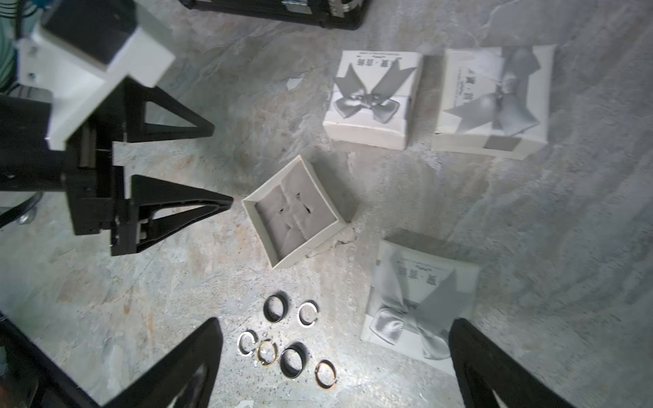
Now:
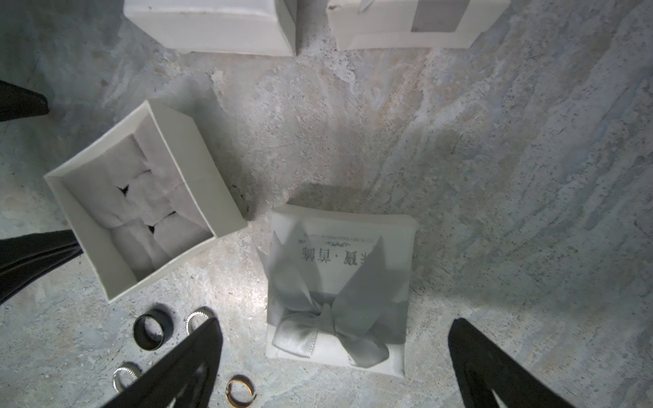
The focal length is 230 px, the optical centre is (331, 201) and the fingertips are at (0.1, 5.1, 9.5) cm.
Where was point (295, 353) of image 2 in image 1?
[384, 339]
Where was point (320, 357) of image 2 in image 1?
[401, 347]
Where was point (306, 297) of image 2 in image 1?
[398, 298]
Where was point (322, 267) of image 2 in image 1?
[411, 282]
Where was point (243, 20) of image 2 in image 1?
[384, 133]
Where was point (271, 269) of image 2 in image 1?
[375, 275]
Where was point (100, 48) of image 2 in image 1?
[286, 132]
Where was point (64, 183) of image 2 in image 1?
[254, 205]
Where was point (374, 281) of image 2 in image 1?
[447, 298]
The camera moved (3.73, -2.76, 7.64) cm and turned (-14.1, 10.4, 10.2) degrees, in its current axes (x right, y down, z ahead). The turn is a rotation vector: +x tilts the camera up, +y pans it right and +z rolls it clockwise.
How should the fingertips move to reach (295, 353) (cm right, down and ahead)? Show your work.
In image 1: (384, 339)
Lens distortion: small
Without the rotation = (384, 339) rotated by (14.1, -10.4, -10.2) degrees = (354, 262)
Parallax in y = 262 − 353 = -91 px
Pixels from centre = 262 − 201 = 61 px
Depth = (focal length × move down − pixels from centre × move ahead) ÷ parallax = (230 × (-2.76) − 61 × 7.64) ÷ (-91) = (-634.8 − 466.04) ÷ (-91) = -1100.84 ÷ (-91) = 12.1 cm
Right of the camera ≈ -1.9 cm
Down from the camera ≈ 7.5 cm
Offset = (right, down, depth) − fingertips = (-1.9, 7.5, 12.1) − (0.1, 5.1, 9.5) = (-2.0, 2.4, 2.6) cm
Between the fingers? no
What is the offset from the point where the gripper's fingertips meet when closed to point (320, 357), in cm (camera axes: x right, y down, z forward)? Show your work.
In image 1: (401, 347)
Lens distortion: small
Without the rotation = (401, 347) rotated by (14.1, -10.4, -10.2) degrees = (369, 264)
Parallax in y = 264 − 357 = -93 px
Pixels from centre = 264 − 201 = 63 px
Depth = (focal length × move down − pixels from centre × move ahead) ÷ parallax = (230 × (-2.76) − 63 × 7.64) ÷ (-93) = (-634.8 − 481.32) ÷ (-93) = -1116.12 ÷ (-93) = 12.0 cm
Right of the camera ≈ -0.6 cm
Down from the camera ≈ 7.6 cm
Offset = (right, down, depth) − fingertips = (-0.6, 7.6, 12.0) − (0.1, 5.1, 9.5) = (-0.7, 2.5, 2.5) cm
Between the fingers? no
